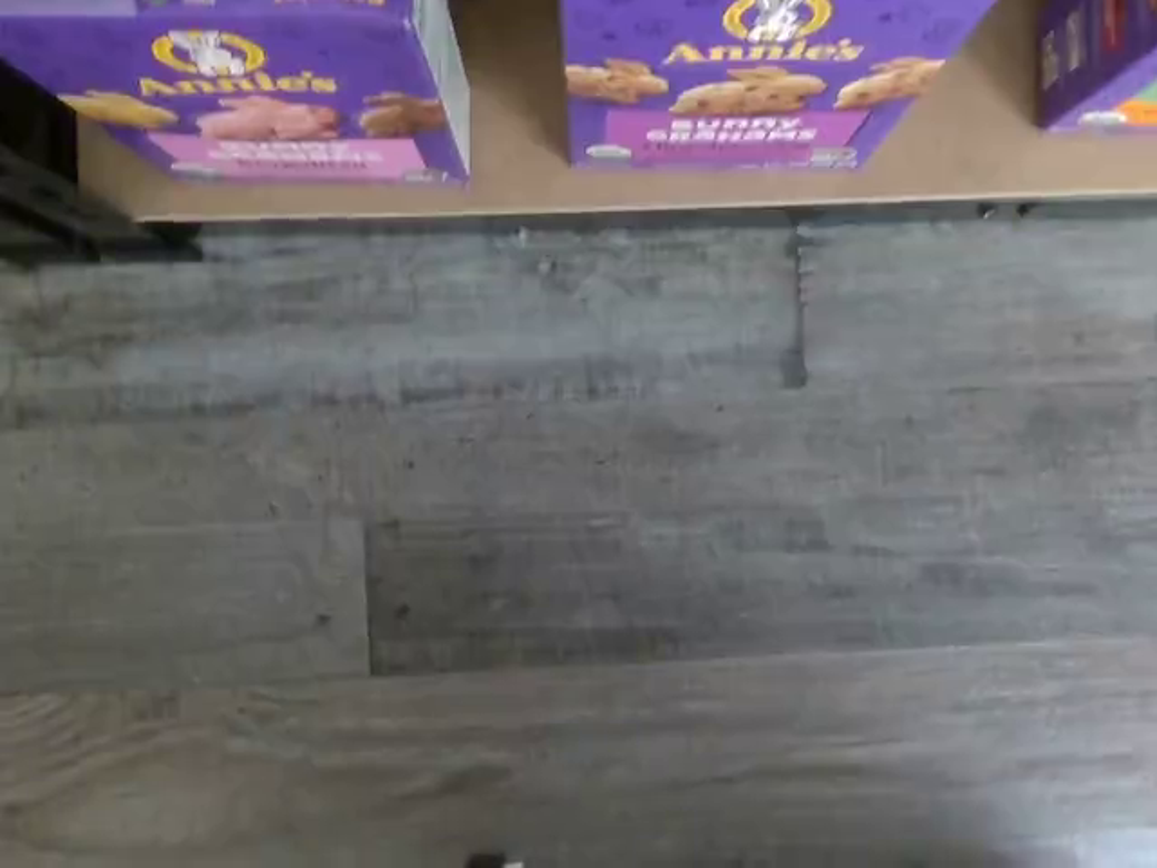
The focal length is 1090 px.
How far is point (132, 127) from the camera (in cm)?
42.4
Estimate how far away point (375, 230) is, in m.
0.589
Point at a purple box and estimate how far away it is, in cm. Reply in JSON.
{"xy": [677, 82], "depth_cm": 40.4}
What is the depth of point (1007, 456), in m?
0.584
